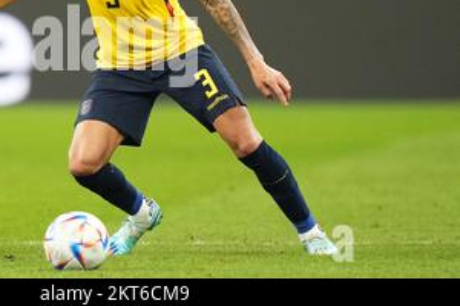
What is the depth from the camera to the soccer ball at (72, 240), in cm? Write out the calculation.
Edge pixels: (42, 240), (108, 240)
Actual size parallel to the image plane ≈ 33.7 cm
Size in the image = 108 - 42 = 66 px
Focal length ≈ 1780 px
Depth = focal length · actual size / size in the image = 1780 · 33.7 / 66 = 908.9 cm
